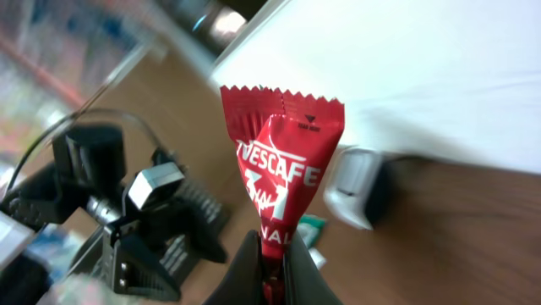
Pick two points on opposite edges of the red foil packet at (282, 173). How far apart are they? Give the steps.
Real size ≈ 4.8 cm
Endpoints: (282, 92), (282, 256)
Size in pixels = 256 − 92 = 164 px
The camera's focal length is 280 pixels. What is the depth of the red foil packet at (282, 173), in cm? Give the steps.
Depth = focal length × real size ÷ size in pixels = 280 × 4.8 ÷ 164 = 8.2 cm
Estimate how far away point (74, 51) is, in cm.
100.3
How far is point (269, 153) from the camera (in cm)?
8.1
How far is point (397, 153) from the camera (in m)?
0.55
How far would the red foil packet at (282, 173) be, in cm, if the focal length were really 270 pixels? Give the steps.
Depth = focal length × real size ÷ size in pixels = 270 × 4.8 ÷ 164 = 7.9 cm
